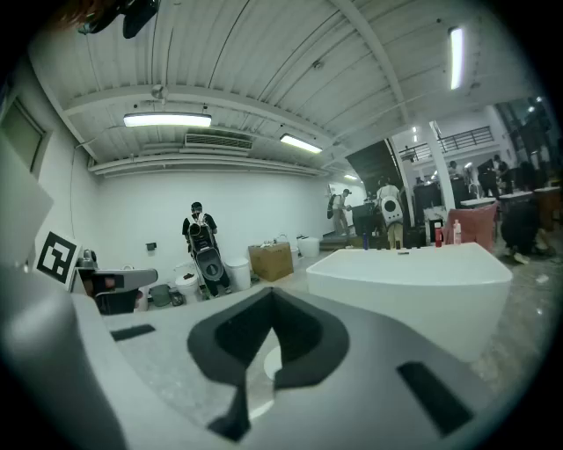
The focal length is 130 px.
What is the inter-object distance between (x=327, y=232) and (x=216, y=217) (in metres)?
3.616

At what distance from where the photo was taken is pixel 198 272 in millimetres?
2113

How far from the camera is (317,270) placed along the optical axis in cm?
115.2

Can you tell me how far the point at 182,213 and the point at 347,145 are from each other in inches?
165.01

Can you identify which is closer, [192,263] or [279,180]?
[192,263]

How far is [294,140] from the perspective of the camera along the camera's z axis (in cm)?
218.4

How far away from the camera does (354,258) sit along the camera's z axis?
1.234m

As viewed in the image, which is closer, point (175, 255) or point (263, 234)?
point (175, 255)

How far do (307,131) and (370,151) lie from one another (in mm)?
2166

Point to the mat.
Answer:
(265, 363)

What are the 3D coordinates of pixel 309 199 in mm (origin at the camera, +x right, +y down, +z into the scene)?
(1074, -800, 4141)

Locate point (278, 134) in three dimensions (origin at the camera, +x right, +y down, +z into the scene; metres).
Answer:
(0.055, -1.823, 2.410)

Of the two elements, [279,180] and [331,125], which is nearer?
[331,125]

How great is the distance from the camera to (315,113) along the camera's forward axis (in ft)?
6.228

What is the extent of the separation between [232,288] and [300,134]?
3356mm

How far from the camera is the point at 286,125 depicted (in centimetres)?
214.4

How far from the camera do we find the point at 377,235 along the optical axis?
8.810ft

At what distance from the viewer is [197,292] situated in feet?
5.656
